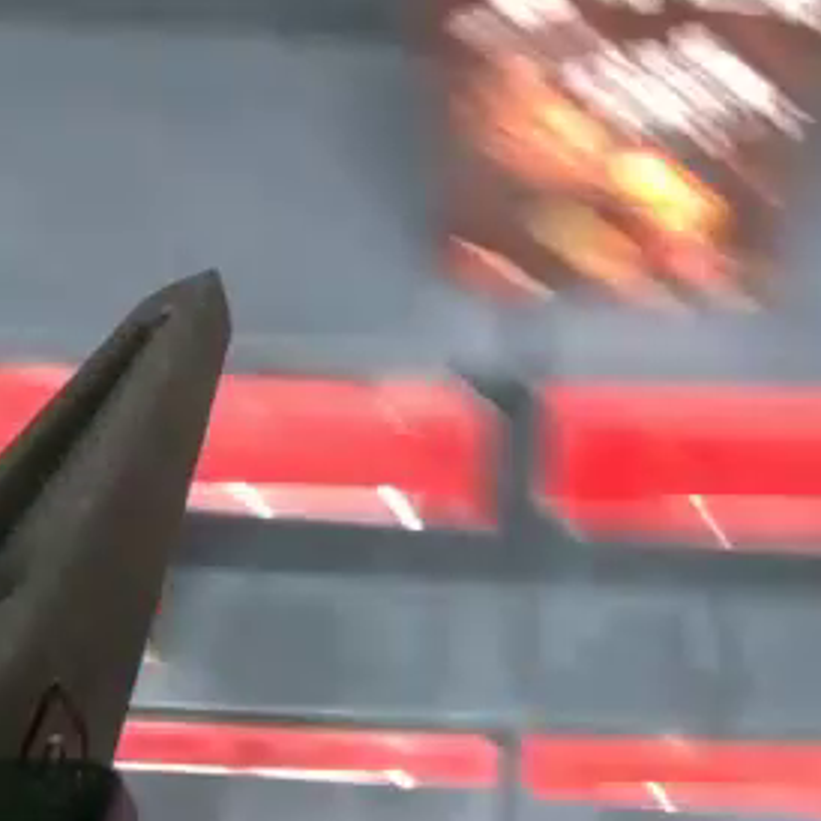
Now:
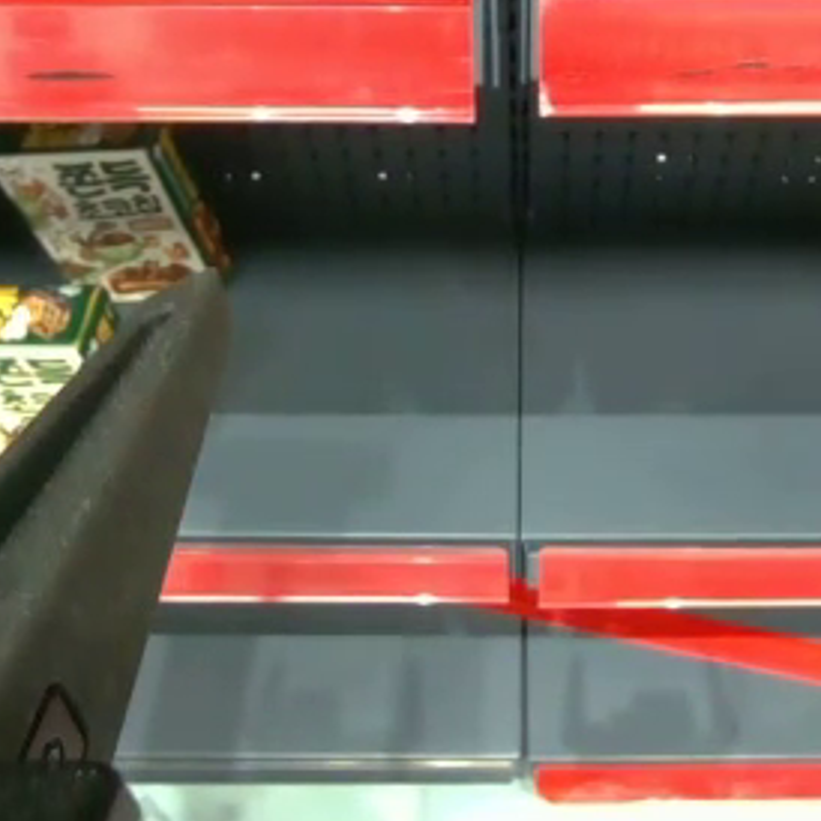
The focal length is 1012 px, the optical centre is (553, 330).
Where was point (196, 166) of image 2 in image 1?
hidden
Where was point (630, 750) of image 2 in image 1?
out of view
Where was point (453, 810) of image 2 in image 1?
out of view
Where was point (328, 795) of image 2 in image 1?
out of view
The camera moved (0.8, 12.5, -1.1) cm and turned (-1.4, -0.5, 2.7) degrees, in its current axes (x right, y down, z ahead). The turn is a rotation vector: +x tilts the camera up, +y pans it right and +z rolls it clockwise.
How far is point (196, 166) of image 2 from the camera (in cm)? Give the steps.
In image 1: hidden, so can't triangulate
Depth by eye ≈ 75.9 cm
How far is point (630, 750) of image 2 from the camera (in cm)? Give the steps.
In image 1: out of view, so can't triangulate
Depth by eye ≈ 93.3 cm
